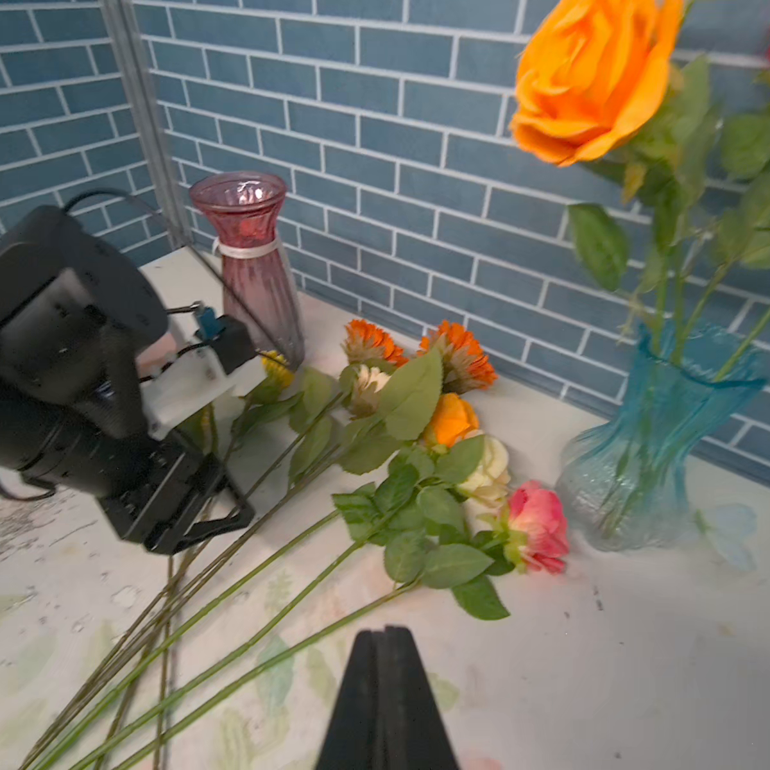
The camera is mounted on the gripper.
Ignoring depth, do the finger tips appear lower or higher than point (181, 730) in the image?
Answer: In the image, the finger tips appear higher than point (181, 730).
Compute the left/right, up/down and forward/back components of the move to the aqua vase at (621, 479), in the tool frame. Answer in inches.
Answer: In the end effector's own frame, reaching the aqua vase at (621, 479) takes a move of 8.2 inches to the right, 5.2 inches down and 9.5 inches forward.
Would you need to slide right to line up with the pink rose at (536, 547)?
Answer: yes
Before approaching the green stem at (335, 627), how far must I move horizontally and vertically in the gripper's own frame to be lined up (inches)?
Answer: The gripper should go 1.4 inches to the left and 9.3 inches down.
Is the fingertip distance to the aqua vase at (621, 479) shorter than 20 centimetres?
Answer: no
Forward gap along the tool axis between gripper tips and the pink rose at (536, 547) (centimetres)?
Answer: 23.2 centimetres forward.
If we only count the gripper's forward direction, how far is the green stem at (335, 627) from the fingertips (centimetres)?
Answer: That'd be 18.5 centimetres.
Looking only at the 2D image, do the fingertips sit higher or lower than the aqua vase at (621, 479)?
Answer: The fingertips are lower in the 2D image.
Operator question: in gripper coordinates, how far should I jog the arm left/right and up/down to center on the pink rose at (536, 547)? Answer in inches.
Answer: Aligning the claw with the pink rose at (536, 547) in the gripper's frame takes 5.6 inches to the right and 7.7 inches down.
